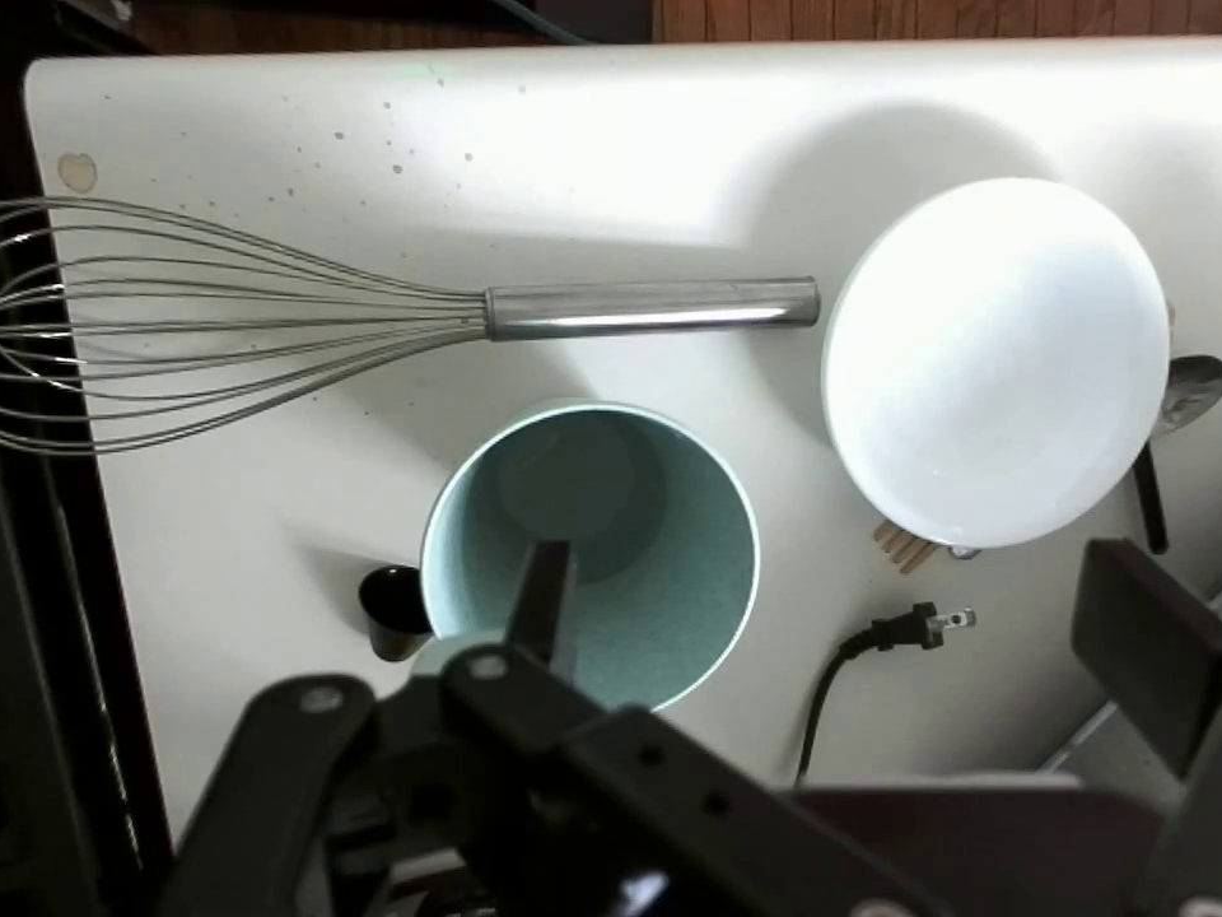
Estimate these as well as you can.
Moving the whisk seen at (516, 315) over to the plug seen at (917, 625) requires a horizontal shift in the frame to the right.
Looking at the image, the whisk seen at (516, 315) is positioned relative to the plug seen at (917, 625) in this vertical direction: up.
If the robot picked up the white dish seen at (999, 363), it would carry it to the whisk seen at (516, 315) by moving it to the left in the frame.
Toward the plug seen at (917, 625), the white dish seen at (999, 363) must move in the image in this vertical direction: down.
